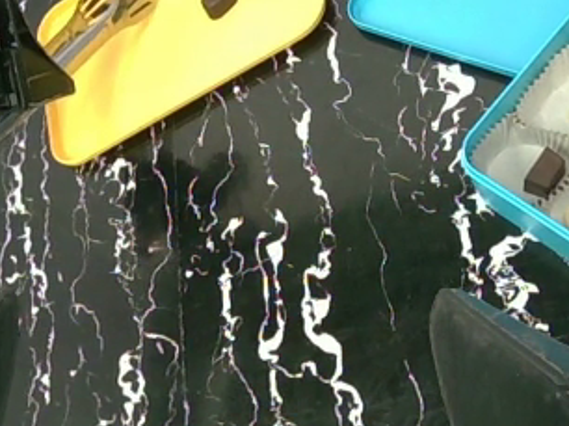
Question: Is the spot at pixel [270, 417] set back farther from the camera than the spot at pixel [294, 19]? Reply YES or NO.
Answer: NO

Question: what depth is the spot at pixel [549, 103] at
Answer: 50.6 cm, roughly.

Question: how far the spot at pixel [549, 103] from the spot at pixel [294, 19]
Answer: 24.4 cm

